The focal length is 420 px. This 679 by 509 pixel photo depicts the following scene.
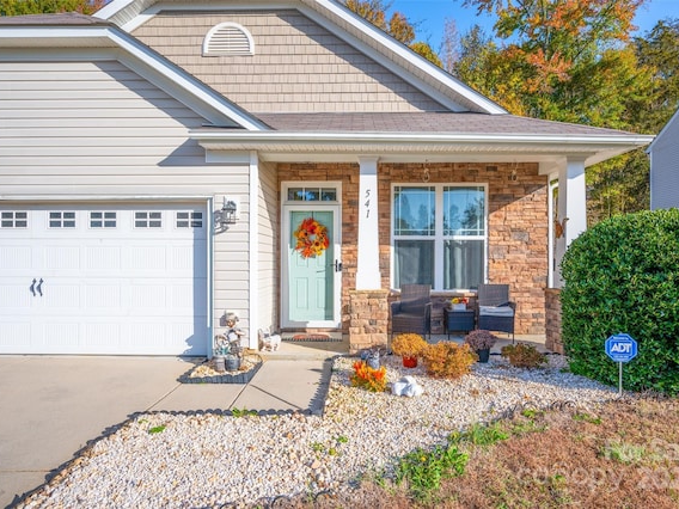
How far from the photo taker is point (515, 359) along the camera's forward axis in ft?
15.9

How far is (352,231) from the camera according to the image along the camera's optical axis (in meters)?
6.94

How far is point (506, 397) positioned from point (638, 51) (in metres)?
19.8

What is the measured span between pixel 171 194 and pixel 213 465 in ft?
12.7

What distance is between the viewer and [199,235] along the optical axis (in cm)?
572

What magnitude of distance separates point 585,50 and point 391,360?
14108 mm

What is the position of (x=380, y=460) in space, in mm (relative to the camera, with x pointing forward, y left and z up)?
(2830, -280, -1402)

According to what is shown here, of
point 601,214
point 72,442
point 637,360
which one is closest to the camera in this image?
point 72,442

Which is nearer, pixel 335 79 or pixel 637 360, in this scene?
pixel 637 360

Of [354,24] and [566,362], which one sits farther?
[354,24]

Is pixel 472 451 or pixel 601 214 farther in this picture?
pixel 601 214

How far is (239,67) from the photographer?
7.27 metres

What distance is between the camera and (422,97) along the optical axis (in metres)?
7.09

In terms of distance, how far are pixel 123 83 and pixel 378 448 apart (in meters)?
5.49

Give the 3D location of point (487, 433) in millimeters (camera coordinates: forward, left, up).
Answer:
(3104, -1104, -1337)

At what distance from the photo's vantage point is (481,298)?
21.4 feet

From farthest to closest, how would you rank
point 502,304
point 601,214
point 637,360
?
point 601,214 → point 502,304 → point 637,360

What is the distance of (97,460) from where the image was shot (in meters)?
2.94

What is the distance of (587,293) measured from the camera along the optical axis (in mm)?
4319

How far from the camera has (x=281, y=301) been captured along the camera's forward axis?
696cm

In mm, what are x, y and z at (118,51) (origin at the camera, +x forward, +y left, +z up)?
(5514, 2896, 2660)

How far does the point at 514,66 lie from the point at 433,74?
935cm

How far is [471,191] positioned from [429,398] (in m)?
4.14
